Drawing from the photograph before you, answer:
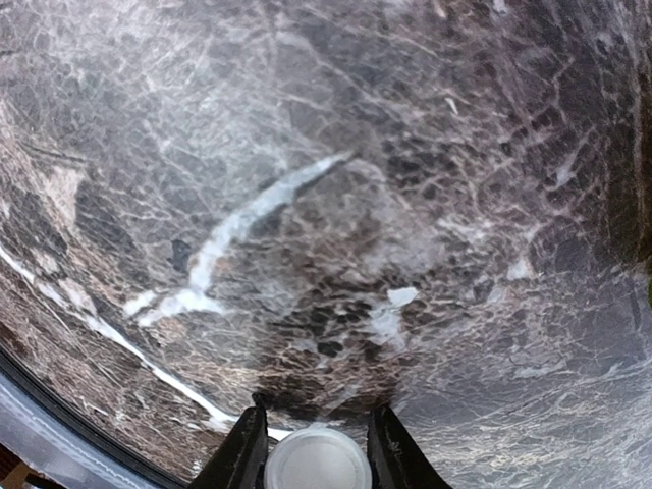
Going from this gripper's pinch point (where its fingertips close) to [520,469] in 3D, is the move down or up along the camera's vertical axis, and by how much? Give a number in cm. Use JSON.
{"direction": "down", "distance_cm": 4.7}

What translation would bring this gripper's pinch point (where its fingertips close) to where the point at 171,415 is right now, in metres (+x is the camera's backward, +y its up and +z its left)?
(-0.021, -0.012, 0.055)

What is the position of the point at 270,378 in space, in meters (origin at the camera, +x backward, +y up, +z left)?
(-0.089, -0.036, 0.012)

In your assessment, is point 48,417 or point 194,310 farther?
point 48,417

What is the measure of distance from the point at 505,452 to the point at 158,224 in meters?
0.140

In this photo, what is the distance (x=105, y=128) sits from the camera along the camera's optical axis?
56mm

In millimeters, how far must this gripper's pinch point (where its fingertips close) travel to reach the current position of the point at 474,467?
77

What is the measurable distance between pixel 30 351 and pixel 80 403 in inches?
1.45

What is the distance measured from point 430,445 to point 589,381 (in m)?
0.057

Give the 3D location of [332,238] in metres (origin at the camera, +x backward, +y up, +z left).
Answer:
(-0.063, 0.001, -0.003)

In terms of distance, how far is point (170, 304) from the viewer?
7.9cm

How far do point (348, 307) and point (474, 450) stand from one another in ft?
0.286

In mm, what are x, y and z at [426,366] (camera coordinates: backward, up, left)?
(-79, -30, -27)

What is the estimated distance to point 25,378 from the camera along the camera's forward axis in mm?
135

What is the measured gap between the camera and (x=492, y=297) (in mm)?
66

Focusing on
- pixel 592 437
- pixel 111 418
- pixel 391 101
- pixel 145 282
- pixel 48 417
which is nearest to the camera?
pixel 391 101

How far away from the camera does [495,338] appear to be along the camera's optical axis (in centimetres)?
7.2

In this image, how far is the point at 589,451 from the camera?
0.348ft

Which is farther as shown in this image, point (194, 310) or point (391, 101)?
point (194, 310)

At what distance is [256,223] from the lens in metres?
0.063

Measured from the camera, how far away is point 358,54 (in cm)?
4.5

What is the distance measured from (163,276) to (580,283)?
0.306 feet

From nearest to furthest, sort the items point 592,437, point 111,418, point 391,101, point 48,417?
point 391,101 → point 592,437 → point 111,418 → point 48,417

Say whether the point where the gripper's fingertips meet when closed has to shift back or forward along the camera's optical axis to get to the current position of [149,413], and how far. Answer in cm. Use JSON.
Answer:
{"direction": "forward", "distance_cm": 2.4}

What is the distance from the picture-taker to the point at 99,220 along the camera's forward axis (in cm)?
6.8

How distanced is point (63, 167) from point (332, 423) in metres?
0.102
